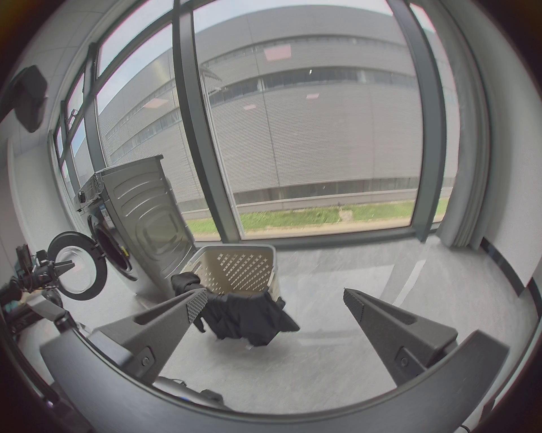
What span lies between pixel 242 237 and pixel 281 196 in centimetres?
48.3

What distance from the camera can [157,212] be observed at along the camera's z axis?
0.65 m

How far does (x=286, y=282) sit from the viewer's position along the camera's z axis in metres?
0.82

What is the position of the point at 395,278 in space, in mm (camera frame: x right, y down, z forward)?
(720, 357, 647)

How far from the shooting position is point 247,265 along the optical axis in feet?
2.22

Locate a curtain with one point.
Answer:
[469, 169]

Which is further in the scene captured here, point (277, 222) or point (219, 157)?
point (277, 222)

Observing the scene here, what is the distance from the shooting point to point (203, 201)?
1.05m

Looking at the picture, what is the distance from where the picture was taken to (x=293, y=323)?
0.44 meters

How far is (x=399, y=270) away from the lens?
0.68 metres

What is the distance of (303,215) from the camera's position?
3.380ft

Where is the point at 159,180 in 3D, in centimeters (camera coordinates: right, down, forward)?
(-60.7, -19.3, 66.5)

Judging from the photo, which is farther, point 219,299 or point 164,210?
point 164,210

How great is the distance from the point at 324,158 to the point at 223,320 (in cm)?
95.4

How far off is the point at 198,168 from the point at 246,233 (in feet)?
1.99

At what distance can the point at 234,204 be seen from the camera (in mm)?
1055

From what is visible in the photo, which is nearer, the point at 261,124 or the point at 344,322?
the point at 344,322

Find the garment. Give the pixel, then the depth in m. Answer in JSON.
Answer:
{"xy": [240, 310], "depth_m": 0.398}

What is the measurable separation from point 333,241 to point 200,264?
2.851 ft
